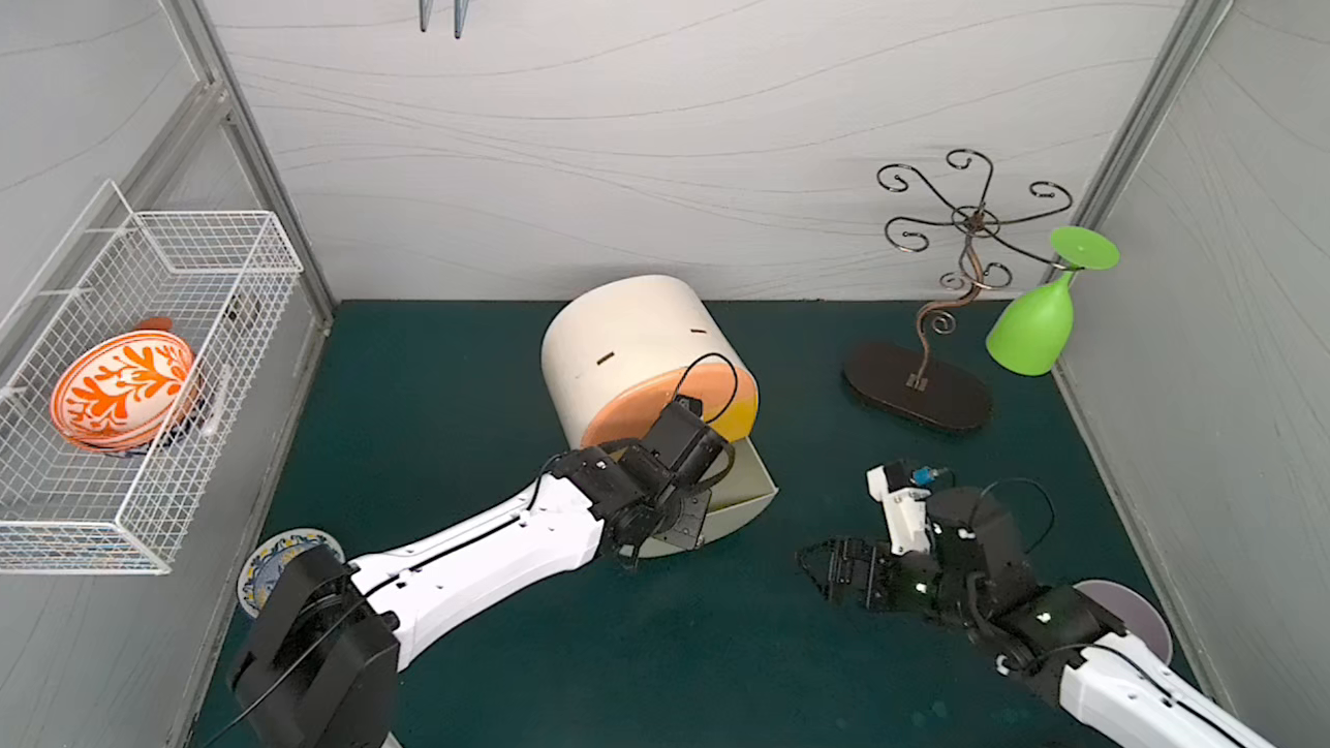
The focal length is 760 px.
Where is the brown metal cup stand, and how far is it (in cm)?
(921, 387), 111.4 cm
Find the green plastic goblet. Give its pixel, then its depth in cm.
(1025, 338), 89.4 cm
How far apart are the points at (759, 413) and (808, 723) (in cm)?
35.6
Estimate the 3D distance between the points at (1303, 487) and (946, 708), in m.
0.434
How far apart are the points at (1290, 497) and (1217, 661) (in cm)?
25.5
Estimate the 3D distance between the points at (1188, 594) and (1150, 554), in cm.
6.7
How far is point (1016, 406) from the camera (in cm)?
110.1
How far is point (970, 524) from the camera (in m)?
0.608
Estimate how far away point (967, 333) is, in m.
0.966
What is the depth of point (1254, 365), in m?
0.840
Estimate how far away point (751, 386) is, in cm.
90.1
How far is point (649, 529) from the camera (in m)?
0.628
